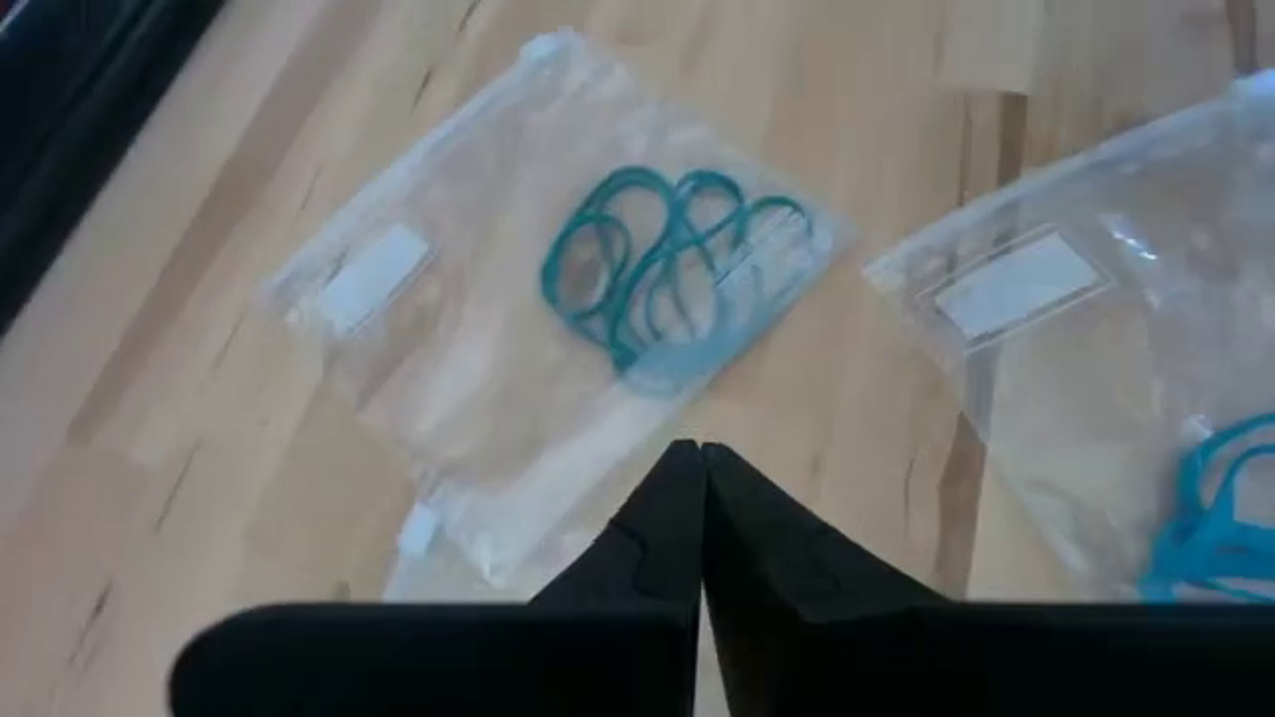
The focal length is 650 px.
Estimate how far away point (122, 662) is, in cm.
19.9
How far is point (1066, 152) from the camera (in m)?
0.220
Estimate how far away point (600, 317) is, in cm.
21.9
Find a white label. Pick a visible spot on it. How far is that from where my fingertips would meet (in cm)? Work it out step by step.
Where the fingertips would meet: at (702, 477), depth ≈ 11.0 cm
White label: at (1042, 271), depth ≈ 20.6 cm
Ahead = object depth - fingertip depth = 20.6 - 11.0 = 9.6 cm
Right of the fingertips ≈ 11.8 cm
Down from the fingertips ≈ -4.9 cm
Distance = sqrt(ahead^2 + right^2 + down^2) = sqrt(9.6^2 + 11.8^2 + (-4.9)^2) = 16.0 cm
